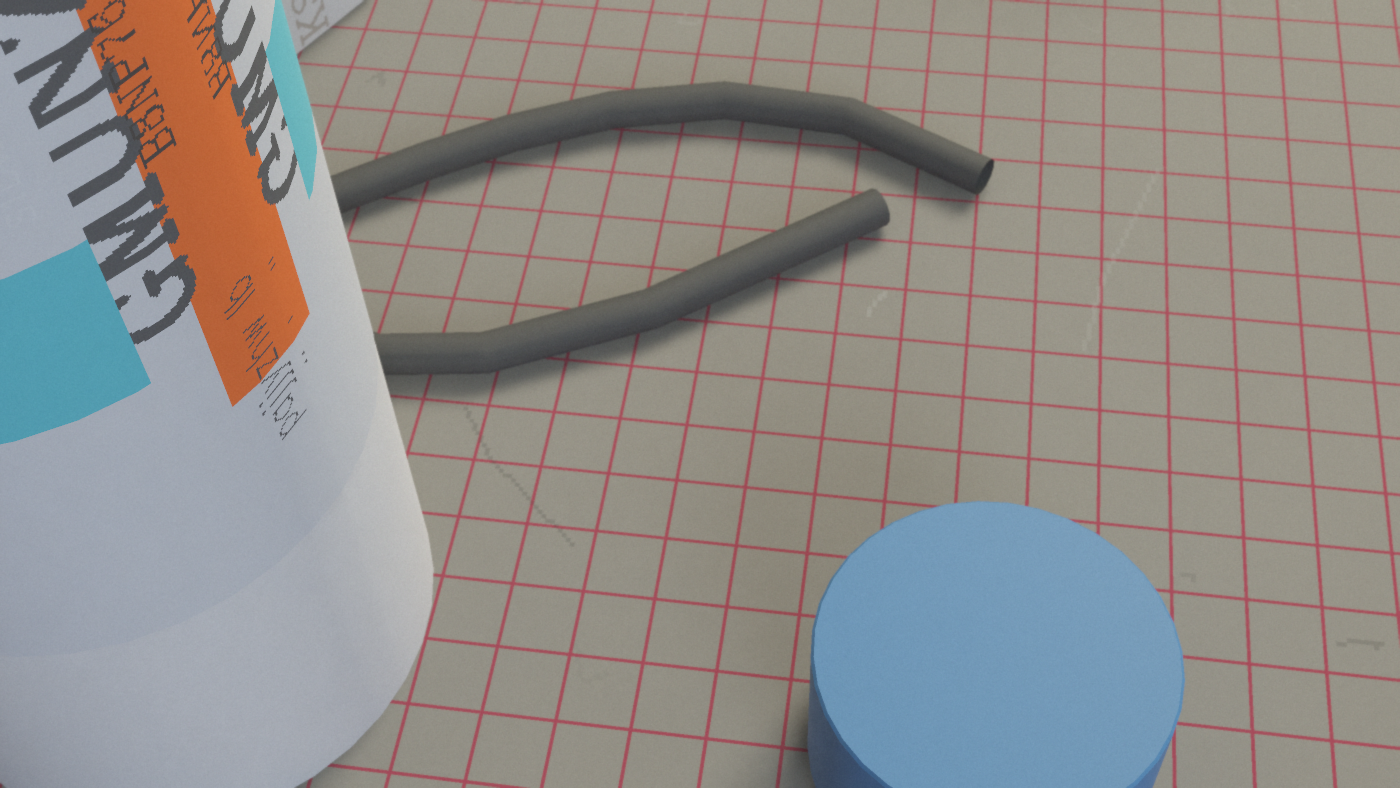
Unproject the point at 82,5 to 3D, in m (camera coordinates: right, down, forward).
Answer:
(-0.042, -0.027, 0.124)

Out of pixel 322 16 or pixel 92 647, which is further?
pixel 322 16

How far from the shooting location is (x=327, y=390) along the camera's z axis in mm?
173

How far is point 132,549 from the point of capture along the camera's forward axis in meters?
0.162

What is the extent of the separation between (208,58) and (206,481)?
0.138 ft

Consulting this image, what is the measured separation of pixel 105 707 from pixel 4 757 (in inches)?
0.88

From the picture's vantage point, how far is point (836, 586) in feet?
0.641

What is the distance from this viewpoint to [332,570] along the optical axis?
18.7 centimetres

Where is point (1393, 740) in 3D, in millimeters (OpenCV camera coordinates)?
(79, 40, 205)

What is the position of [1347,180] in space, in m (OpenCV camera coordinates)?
(0.093, -0.031, 0.259)

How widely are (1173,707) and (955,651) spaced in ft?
0.075

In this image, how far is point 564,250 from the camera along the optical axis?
25.5cm

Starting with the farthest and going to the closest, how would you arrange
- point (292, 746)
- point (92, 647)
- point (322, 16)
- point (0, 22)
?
point (322, 16)
point (292, 746)
point (92, 647)
point (0, 22)

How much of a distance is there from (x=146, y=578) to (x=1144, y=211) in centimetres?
15.2

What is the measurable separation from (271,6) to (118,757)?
0.085m

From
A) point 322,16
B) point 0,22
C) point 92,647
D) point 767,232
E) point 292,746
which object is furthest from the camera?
point 322,16

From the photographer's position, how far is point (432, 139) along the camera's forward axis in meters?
0.262

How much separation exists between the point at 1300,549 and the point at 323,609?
0.118 meters

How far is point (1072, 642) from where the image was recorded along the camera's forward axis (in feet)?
0.624

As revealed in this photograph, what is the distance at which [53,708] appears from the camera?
7.09 inches

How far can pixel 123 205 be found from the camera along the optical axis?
13.6cm

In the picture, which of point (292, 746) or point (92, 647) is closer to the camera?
point (92, 647)
